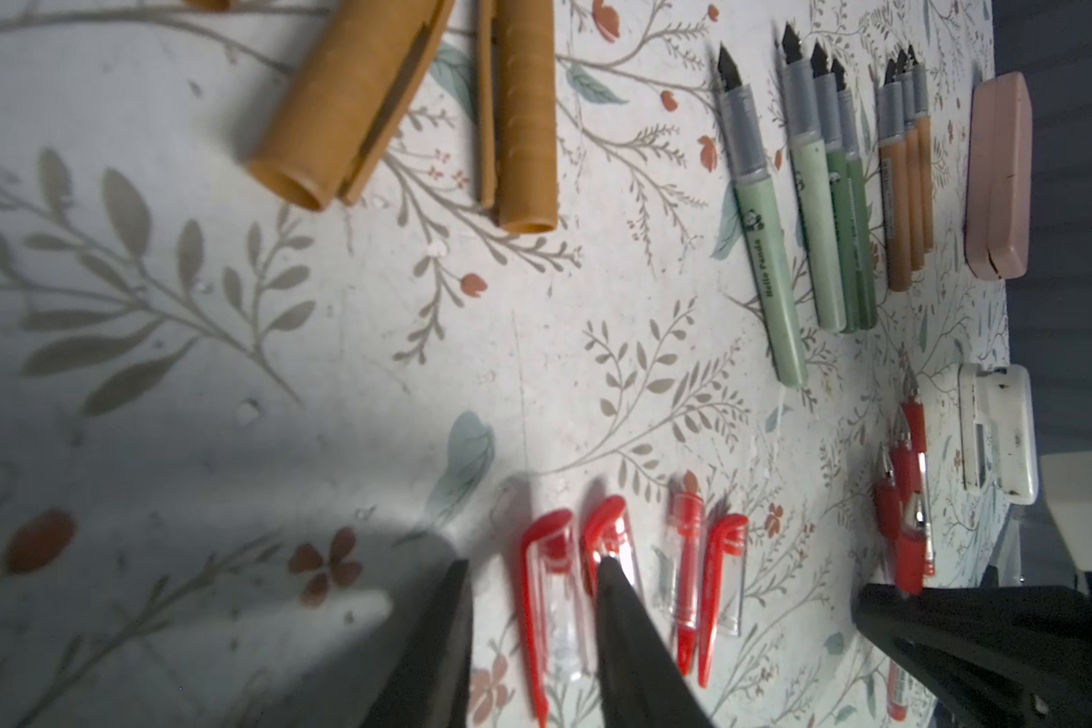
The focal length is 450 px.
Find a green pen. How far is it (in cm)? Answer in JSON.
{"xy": [747, 157], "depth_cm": 15.5}
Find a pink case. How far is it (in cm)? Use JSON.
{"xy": [997, 221], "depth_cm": 36.9}
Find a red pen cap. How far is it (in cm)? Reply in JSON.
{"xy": [605, 536], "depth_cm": 11.6}
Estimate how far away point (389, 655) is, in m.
0.087
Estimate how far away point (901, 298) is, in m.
0.281
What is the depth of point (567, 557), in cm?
11.2
